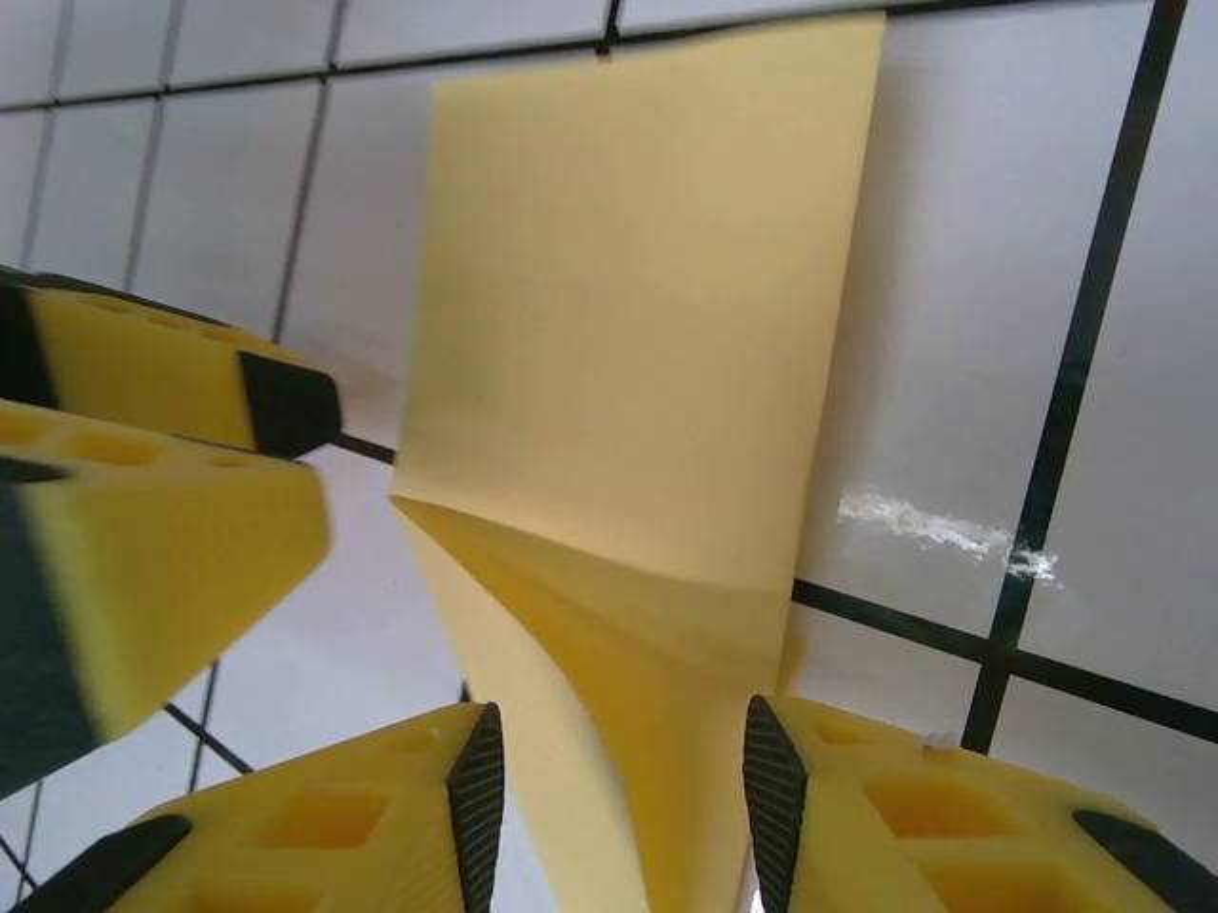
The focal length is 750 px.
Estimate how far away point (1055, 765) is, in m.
0.107
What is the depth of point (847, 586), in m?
0.125
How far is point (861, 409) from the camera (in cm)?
12.6
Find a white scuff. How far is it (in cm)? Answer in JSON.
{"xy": [895, 514], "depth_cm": 12.1}
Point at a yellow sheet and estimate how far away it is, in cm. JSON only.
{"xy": [640, 217], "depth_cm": 14.6}
